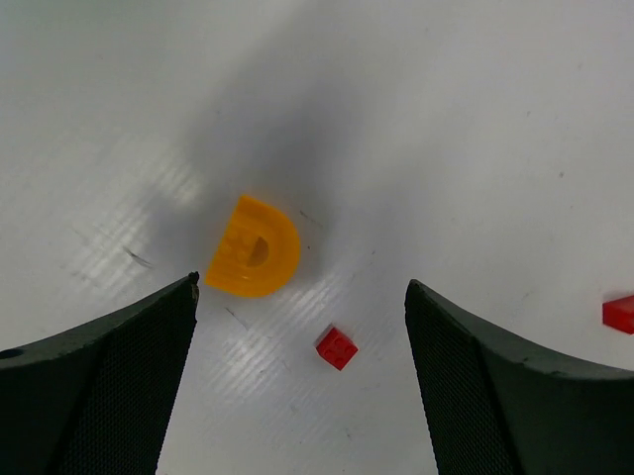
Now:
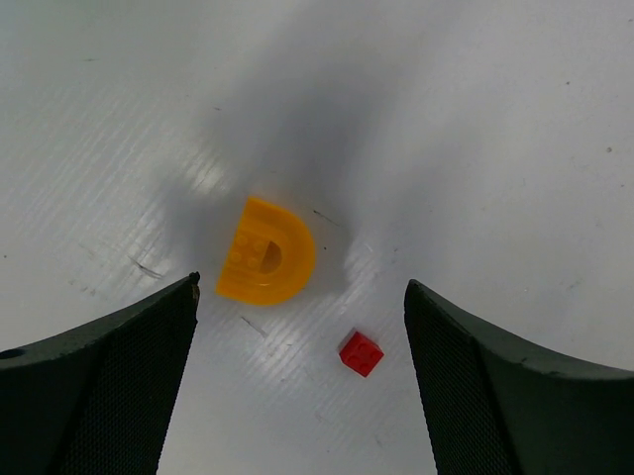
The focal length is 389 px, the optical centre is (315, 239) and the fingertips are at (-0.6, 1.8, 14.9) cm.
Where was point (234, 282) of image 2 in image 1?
[222, 274]
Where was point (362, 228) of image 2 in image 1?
[342, 230]
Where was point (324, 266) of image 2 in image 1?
[306, 264]
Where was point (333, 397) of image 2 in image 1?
[308, 389]
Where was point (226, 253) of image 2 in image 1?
[217, 246]
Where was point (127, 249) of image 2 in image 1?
[121, 237]
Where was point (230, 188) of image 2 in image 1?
[219, 186]
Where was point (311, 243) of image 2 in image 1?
[296, 242]
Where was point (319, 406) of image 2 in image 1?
[294, 398]
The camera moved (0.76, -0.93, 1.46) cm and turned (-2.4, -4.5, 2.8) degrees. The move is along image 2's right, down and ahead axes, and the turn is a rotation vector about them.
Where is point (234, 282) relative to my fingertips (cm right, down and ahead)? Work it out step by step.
Match in image 1: (222, 274)
Lens distortion: small
Corrected for the turn = (222, 274) rotated by (2.4, 4.5, -2.8) degrees = (255, 261)
Disparity in x = 255 − 234 = 21 px
Pixels from centre = 255 − 315 = -60 px
Depth = (focal length × move right − pixels from centre × move ahead) / disparity = (389 × 0.76 − (-60) × 1.46) / 21 = (295.64 − (-87.6)) / 21 = 383.24 / 21 = 18.2 cm
Right of the camera = (x − centre x) × depth / focal length = (234 − 315) × 18.2 / 389 = -3.8 cm
Down from the camera = (y − centre y) × depth / focal length = (282 − 239) × 18.2 / 389 = 2.0 cm
From the fingertips = (right, down, depth) − fingertips = (-3.8, 2.0, 18.2) − (-0.6, 1.8, 14.9) = (-3.2, 0.2, 3.3) cm
Between the fingers? no
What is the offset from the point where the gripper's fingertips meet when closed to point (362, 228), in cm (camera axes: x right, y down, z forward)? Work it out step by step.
Match in image 1: (342, 230)
Lens distortion: small
Corrected for the turn = (342, 230) rotated by (2.4, 4.5, -2.8) degrees = (372, 211)
Disparity in y = 211 − 228 = -17 px
Pixels from centre = 211 − 239 = -28 px
Depth = (focal length × move down − pixels from centre × move ahead) / disparity = (389 × (-0.93) − (-28) × 1.46) / (-17) = (-361.77 − (-40.88)) / (-17) = -320.89 / (-17) = 18.9 cm
Right of the camera = (x − centre x) × depth / focal length = (362 − 315) × 18.9 / 389 = 2.3 cm
Down from the camera = (y − centre y) × depth / focal length = (228 − 239) × 18.9 / 389 = -0.5 cm
From the fingertips = (right, down, depth) − fingertips = (2.3, -0.5, 18.9) − (-0.6, 1.8, 14.9) = (2.9, -2.3, 4.0) cm
Between the fingers? no
